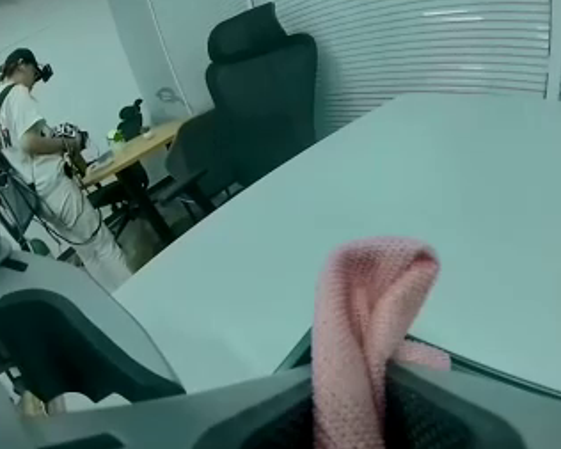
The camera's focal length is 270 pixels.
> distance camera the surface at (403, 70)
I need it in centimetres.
67.7 centimeters
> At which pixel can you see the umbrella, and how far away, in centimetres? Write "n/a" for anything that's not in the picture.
n/a
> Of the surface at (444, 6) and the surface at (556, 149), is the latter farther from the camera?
no
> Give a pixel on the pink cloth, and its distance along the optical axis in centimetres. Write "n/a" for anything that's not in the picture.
(371, 286), 9.3 centimeters
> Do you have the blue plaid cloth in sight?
no
